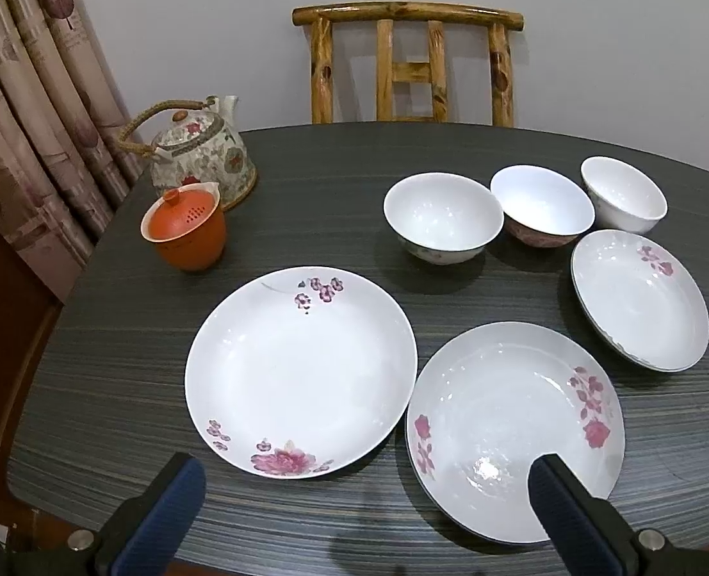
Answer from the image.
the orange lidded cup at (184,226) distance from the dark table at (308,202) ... 0.159 metres.
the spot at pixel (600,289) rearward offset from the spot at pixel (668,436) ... 0.090 metres.
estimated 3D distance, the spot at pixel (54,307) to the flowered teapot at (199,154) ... 0.803 metres.
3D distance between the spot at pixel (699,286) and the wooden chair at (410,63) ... 0.584 metres.
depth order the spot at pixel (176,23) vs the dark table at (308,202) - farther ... The spot at pixel (176,23).
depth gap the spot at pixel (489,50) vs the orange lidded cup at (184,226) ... 0.228 metres.
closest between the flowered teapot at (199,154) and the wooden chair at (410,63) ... The flowered teapot.
